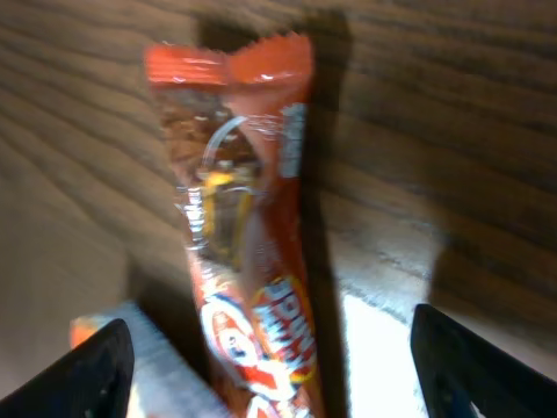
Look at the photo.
Prompt: By how much should the gripper move forward to bring its tips level with the packet at (x=230, y=98) in inches? Return JSON.
Response: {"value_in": 1.1}

Prompt: Vertically, in the tool's frame, how far is it from the tool tip's line to the packet at (x=230, y=98) in inches? Return JSON. Positive means down.
Response: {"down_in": -2.2}

Prompt: lateral offset of the packet at (x=230, y=98) from the gripper fingers in inches? Return JSON. Count left as positive.
Response: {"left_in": 0.3}

